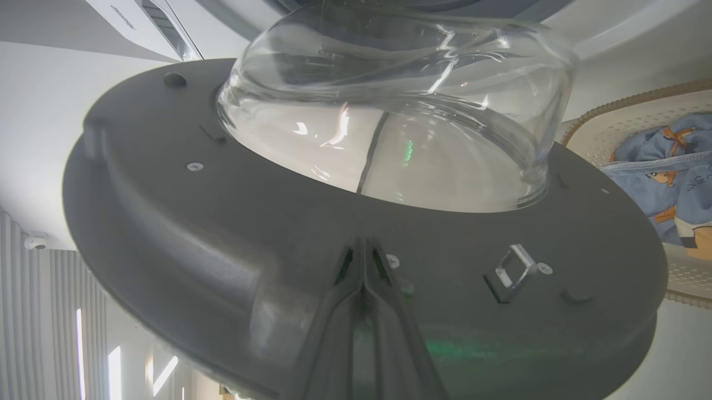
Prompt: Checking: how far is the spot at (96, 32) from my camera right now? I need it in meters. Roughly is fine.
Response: 1.09 meters

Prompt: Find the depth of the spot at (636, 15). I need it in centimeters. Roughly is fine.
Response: 24 centimeters

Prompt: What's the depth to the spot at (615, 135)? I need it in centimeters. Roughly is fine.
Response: 39 centimeters

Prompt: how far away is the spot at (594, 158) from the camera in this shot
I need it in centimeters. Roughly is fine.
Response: 41 centimeters

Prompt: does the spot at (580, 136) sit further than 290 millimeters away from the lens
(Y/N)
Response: Y

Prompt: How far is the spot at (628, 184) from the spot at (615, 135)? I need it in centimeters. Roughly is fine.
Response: 8 centimeters

